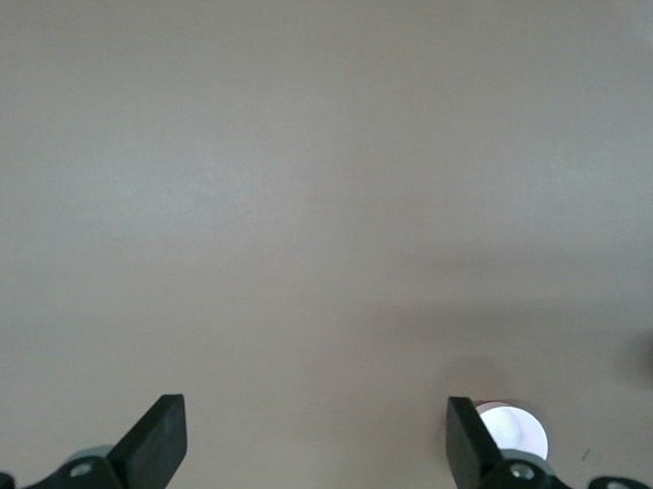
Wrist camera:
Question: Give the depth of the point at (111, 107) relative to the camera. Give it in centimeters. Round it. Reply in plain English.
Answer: The distance between the camera and the point at (111, 107) comes out to 62 cm.

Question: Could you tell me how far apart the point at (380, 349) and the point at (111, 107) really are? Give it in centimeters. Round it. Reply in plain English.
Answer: The point at (380, 349) and the point at (111, 107) are 50 cm apart.

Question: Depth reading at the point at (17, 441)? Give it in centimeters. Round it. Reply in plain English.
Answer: The estimated depth of the point at (17, 441) from the camera is 65 cm.

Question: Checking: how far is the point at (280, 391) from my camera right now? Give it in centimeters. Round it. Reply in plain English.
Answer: The point at (280, 391) lies at roughly 63 cm from the camera.

